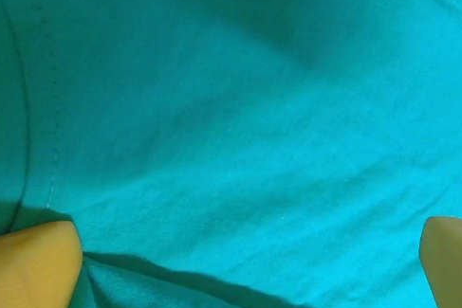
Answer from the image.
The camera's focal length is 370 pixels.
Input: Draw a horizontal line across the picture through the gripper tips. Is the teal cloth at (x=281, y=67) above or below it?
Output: above
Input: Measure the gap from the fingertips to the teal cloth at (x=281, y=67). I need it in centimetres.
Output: 4.9
